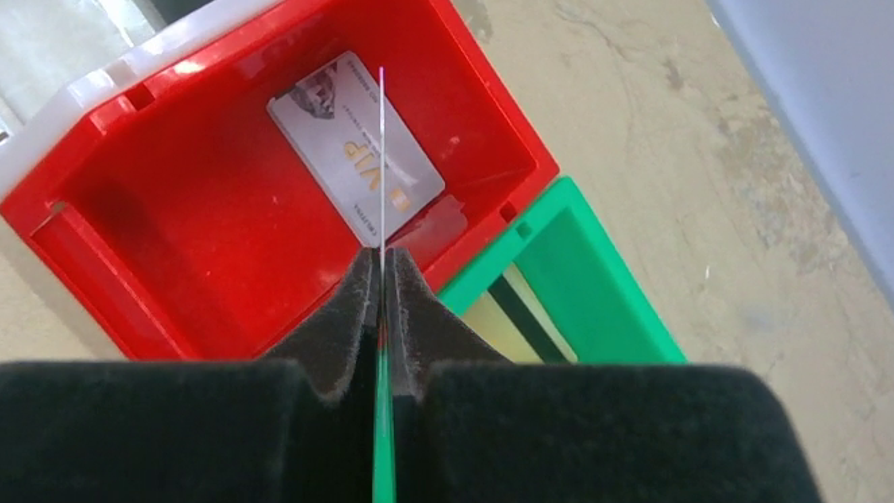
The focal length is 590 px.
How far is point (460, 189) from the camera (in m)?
0.291
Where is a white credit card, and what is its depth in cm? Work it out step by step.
Location: (324, 113)
Opposite edges: (308, 76), (408, 220)
Size in pixels = √((408 − 308)² + (220 − 76)²) = 175 px
Physical size ≈ 8.6 cm
Distance = focal length × physical size / size in pixels = 590 × 8.6 / 175 = 29.0 cm
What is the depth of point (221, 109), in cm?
25.9
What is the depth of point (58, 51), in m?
0.245
